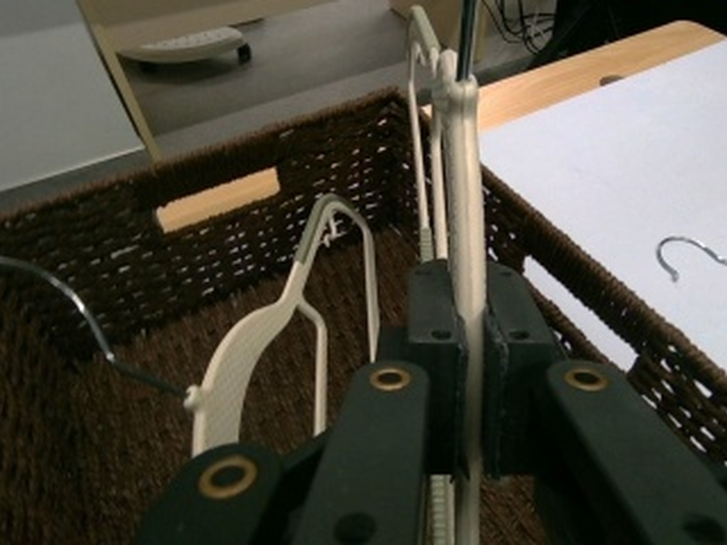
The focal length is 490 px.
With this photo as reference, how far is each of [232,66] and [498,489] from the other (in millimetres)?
1846

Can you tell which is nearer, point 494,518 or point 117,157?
point 494,518

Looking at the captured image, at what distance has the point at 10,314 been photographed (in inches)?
10.74

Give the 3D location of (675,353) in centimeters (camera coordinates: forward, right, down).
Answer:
(19.3, 13.0, 3.4)

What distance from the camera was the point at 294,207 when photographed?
355 millimetres

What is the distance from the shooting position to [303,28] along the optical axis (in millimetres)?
2002

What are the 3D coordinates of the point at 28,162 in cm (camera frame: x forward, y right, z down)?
(127.5, -81.2, -26.9)

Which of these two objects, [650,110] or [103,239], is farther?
[650,110]

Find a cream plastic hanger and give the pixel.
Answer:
[466,205]

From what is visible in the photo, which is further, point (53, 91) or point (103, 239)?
point (53, 91)

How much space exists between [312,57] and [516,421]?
195.4cm

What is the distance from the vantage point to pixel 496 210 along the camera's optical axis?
271mm

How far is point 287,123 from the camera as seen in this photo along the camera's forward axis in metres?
0.309

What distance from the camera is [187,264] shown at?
340 mm

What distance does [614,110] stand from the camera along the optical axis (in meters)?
0.516

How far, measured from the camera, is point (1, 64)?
1.124 metres

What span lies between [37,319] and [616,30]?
1.700 m

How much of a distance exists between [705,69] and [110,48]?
4.120ft
